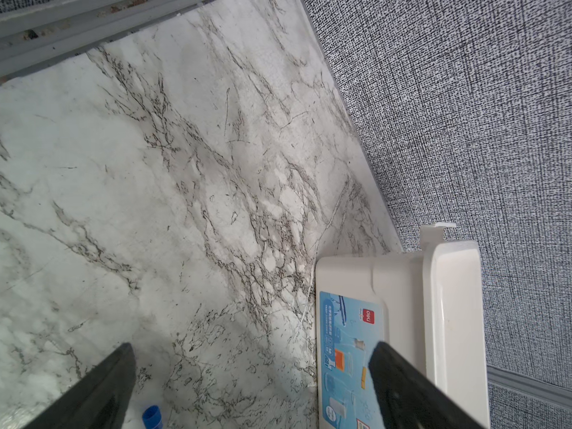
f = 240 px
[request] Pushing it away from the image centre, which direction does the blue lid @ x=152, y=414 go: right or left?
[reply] left
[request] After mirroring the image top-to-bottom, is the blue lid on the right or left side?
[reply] left
